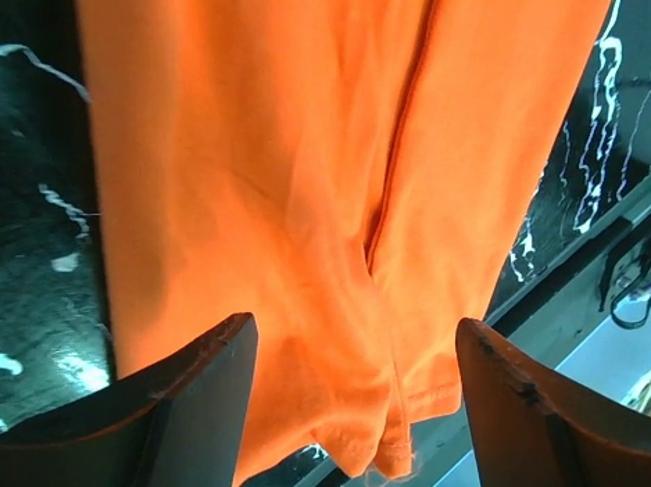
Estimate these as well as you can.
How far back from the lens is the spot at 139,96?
12.8cm

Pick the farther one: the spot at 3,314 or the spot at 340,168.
the spot at 340,168

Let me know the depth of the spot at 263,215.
16.9cm

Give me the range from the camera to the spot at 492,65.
19.7cm

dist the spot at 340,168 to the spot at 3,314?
10.4cm

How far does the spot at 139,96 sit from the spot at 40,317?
6.7cm

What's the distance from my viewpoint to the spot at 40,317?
14.9cm

